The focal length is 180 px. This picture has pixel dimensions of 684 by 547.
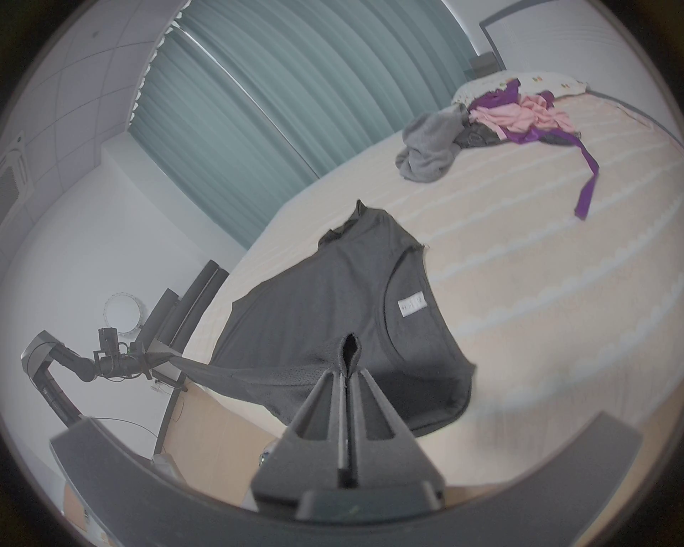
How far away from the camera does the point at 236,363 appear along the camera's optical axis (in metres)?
0.353

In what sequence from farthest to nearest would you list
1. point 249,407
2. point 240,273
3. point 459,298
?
point 240,273
point 249,407
point 459,298

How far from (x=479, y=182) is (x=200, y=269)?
2762 mm

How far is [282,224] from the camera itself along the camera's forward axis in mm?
1000

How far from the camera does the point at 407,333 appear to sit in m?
0.188

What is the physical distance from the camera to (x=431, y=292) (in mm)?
204

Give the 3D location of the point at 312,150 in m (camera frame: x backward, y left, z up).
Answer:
(-1.435, 0.255, 1.090)

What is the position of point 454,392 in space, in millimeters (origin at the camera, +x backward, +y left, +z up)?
(-122, -93, -99)

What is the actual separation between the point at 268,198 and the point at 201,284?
4.411 ft

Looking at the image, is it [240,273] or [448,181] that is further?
[240,273]

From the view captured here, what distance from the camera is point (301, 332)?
297 mm

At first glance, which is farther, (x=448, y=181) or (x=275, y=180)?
(x=275, y=180)

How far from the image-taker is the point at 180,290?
5.887 ft

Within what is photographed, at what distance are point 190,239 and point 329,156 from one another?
6.678 feet

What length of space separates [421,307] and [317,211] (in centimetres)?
62.6

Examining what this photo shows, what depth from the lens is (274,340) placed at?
1.067 ft

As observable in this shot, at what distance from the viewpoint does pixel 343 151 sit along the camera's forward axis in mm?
1400

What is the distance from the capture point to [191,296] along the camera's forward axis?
5.932ft

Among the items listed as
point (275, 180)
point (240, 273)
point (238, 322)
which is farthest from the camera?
point (275, 180)

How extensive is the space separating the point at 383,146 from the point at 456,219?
2.972 feet

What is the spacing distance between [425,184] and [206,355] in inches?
31.96

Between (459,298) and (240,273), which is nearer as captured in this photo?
(459,298)

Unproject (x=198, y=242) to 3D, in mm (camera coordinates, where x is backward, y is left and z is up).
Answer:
(-2073, 1915, 419)
